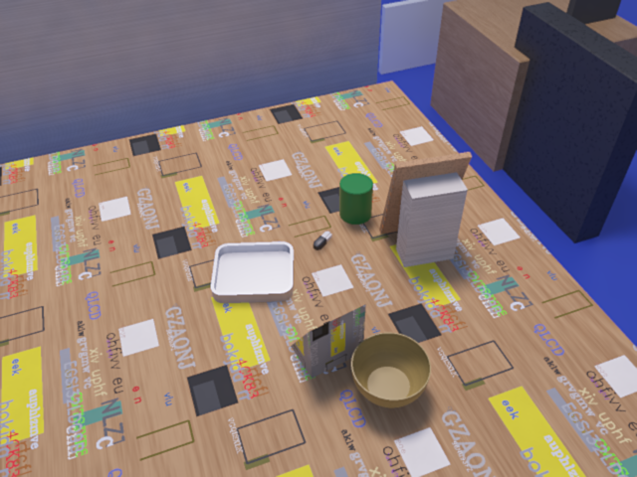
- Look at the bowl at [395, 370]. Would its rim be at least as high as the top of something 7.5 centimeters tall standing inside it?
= no
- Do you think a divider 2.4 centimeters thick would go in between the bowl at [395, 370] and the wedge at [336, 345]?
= no
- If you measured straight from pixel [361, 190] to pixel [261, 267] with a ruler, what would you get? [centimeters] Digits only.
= 19.5
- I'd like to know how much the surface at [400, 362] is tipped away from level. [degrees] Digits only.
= 49
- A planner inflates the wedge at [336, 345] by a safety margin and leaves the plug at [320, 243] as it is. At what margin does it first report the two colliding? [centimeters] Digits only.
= 13.8
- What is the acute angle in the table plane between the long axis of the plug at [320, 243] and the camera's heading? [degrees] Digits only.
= 37
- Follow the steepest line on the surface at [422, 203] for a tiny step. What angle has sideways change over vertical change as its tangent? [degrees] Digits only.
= 0
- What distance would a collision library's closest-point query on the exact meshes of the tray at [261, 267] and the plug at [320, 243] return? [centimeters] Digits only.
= 3.3
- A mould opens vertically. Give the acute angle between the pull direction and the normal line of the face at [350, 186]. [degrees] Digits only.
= 1
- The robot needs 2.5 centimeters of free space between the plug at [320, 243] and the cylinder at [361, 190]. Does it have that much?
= yes
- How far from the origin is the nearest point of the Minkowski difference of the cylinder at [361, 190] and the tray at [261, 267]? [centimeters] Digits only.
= 10.8
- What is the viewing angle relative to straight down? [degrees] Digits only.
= 45
